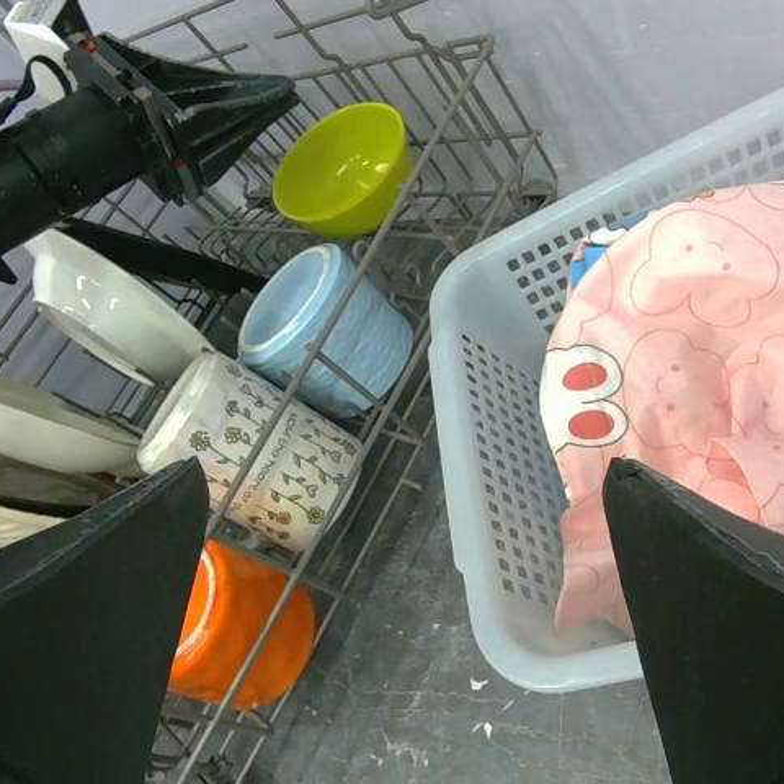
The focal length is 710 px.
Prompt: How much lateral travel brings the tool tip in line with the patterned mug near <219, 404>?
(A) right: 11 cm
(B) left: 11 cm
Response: (B)

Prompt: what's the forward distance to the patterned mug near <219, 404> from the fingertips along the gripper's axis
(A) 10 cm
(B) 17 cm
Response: (B)

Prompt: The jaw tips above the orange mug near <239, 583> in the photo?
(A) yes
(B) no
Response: (A)

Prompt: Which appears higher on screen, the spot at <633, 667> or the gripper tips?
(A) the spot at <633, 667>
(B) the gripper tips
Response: (B)

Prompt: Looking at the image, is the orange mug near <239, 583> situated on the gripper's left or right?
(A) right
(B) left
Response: (B)

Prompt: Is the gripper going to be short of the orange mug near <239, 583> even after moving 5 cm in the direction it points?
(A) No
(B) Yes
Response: (B)

